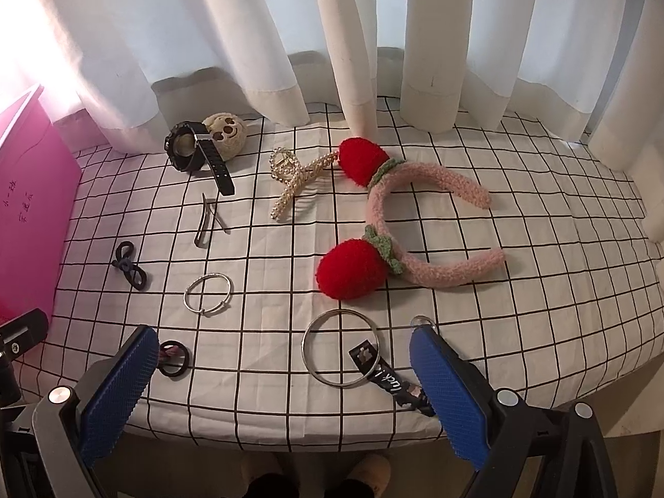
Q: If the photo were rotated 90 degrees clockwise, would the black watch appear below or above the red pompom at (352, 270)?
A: above
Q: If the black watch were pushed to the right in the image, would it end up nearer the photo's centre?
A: yes
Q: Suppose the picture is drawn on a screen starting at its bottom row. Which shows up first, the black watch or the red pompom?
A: the red pompom
